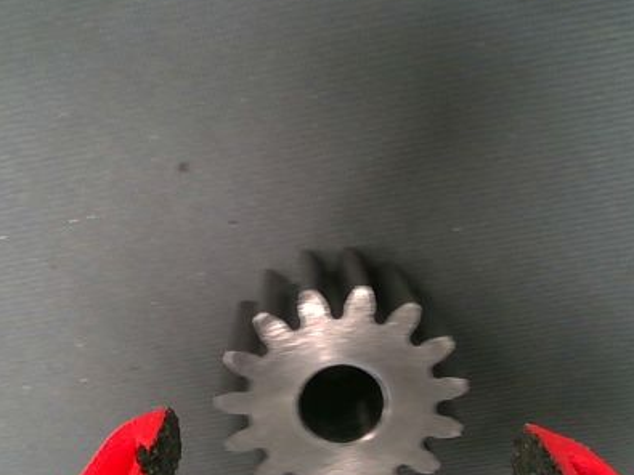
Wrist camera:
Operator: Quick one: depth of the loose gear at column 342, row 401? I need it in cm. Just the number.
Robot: 11.2
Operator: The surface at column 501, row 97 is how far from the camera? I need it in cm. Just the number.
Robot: 11.5
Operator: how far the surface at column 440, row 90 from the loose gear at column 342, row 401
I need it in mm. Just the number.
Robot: 58
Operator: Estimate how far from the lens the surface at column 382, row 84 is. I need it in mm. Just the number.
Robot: 113
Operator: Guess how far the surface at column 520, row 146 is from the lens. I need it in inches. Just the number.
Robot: 4.6
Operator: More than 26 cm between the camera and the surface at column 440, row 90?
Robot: no
